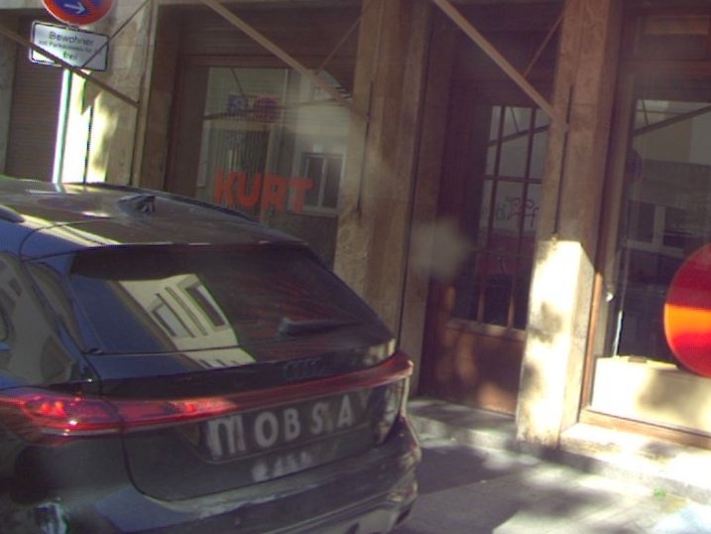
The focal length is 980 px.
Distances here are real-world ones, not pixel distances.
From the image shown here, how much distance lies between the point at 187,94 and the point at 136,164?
750 mm

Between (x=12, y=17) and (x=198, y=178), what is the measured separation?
2801 millimetres

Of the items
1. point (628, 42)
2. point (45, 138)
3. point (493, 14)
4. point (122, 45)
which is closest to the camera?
point (628, 42)

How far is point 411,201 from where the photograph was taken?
6990 mm

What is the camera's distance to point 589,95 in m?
5.79

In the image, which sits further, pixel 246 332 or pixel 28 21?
pixel 28 21

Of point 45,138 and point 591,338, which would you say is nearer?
point 591,338

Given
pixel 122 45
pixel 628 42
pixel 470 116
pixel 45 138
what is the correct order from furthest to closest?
pixel 45 138
pixel 122 45
pixel 470 116
pixel 628 42

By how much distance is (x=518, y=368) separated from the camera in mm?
6804

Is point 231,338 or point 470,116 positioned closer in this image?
point 231,338

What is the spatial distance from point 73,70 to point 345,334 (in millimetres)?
6061

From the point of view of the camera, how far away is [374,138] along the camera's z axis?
22.8 ft

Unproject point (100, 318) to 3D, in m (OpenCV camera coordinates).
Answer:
(-0.74, 0.15, 3.14)

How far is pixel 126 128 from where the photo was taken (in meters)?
8.82

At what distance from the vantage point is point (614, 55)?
229 inches

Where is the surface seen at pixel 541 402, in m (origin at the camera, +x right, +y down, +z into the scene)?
(1.15, 0.81, 5.96)

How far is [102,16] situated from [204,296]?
6123 millimetres

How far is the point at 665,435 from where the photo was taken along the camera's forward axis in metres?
5.64

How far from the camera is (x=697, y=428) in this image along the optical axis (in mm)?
5647

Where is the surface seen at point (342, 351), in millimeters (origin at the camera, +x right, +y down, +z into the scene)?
(-33, 284, 3486)

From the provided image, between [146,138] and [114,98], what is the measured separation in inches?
15.5

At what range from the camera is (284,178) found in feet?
28.0

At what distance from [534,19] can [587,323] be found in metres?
2.00
